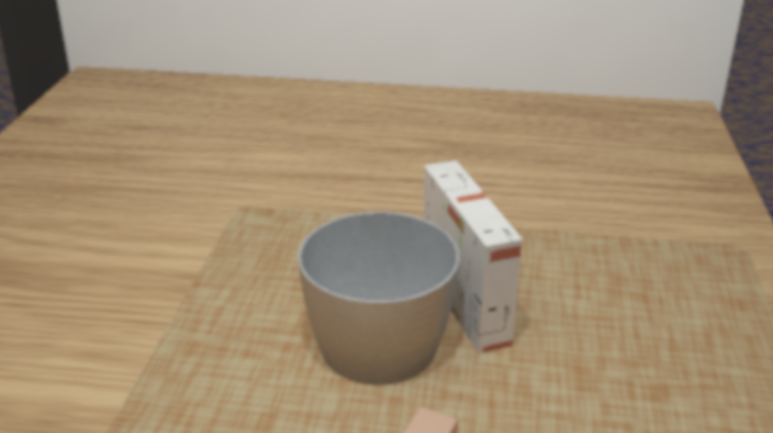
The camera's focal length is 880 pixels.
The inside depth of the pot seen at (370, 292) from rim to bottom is 85 millimeters.
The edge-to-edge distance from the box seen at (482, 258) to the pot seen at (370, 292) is 11 millimeters.
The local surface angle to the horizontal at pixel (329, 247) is 85°.
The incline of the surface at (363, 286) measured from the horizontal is 77°.
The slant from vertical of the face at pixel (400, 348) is 10°.
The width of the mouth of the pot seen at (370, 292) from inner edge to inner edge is 118 millimeters.
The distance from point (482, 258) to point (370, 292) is 126 millimeters.
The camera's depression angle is 32°.
